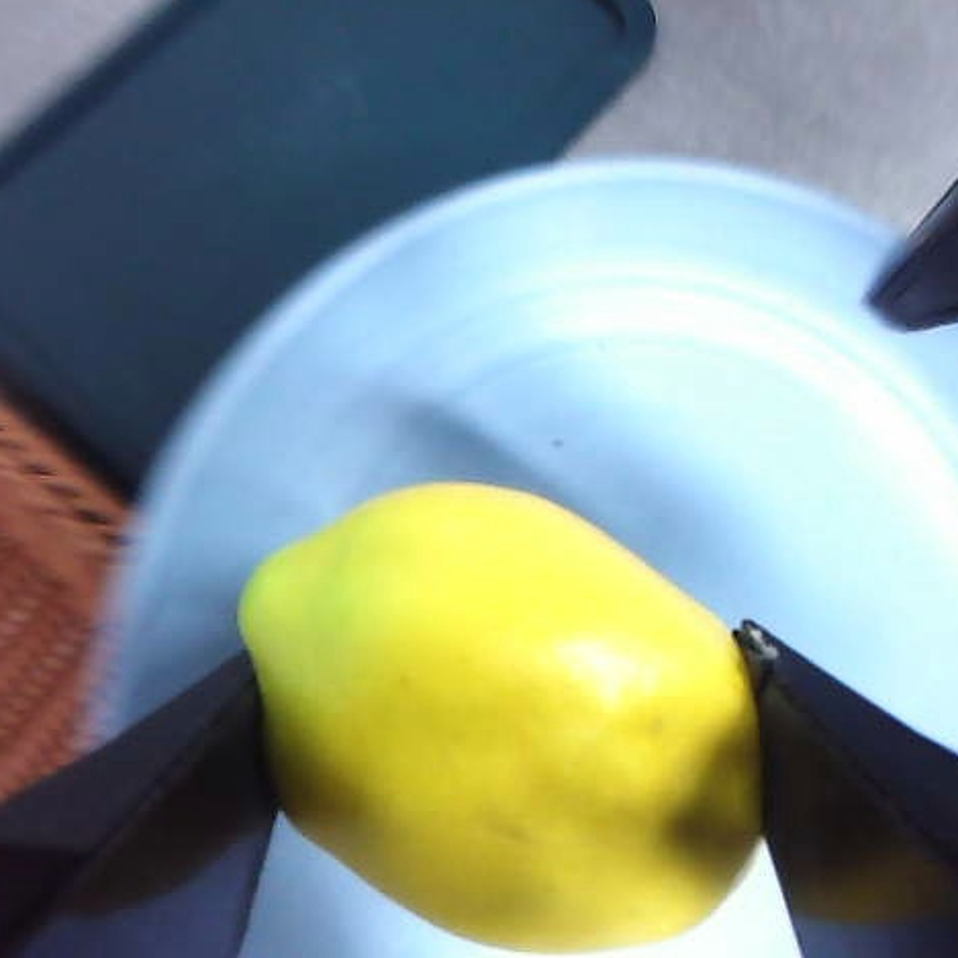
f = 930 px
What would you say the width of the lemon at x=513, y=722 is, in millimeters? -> About 70 mm, judging by the image.
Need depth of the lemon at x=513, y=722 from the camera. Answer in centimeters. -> Depth: 10.1 cm.
